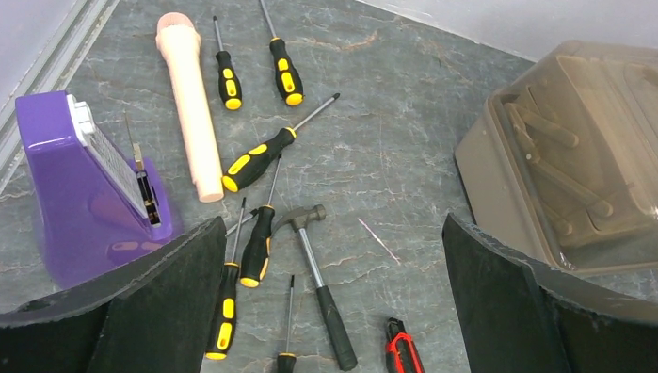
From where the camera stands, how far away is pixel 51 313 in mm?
68

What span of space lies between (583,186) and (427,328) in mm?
207

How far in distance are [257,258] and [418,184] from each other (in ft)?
0.739

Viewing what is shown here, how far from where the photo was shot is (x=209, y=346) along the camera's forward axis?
351mm

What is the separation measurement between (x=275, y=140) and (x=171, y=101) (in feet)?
0.424

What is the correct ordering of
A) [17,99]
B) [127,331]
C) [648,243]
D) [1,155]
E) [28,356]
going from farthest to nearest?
[1,155] → [648,243] → [17,99] → [127,331] → [28,356]

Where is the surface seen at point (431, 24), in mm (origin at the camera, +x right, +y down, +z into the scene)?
(168, -264, 654)

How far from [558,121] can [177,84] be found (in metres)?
0.392

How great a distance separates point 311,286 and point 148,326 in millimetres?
337

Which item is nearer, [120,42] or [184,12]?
[120,42]

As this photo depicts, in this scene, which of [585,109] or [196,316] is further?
[585,109]

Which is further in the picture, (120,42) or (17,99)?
(120,42)

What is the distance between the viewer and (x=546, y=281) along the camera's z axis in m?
0.087

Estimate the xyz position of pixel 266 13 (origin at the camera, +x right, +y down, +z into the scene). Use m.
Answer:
(-0.087, -0.242, 0.566)

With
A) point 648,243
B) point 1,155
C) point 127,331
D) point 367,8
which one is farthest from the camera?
point 367,8

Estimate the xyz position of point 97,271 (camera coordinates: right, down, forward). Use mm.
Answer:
(-193, 71, 346)

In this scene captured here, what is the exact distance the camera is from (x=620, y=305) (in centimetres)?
7.1

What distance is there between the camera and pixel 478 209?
49.0cm

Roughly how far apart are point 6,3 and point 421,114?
1.616ft

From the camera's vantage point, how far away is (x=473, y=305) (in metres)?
0.116

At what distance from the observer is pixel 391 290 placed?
17.24 inches

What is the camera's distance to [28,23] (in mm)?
470

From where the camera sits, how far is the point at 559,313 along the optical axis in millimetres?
72
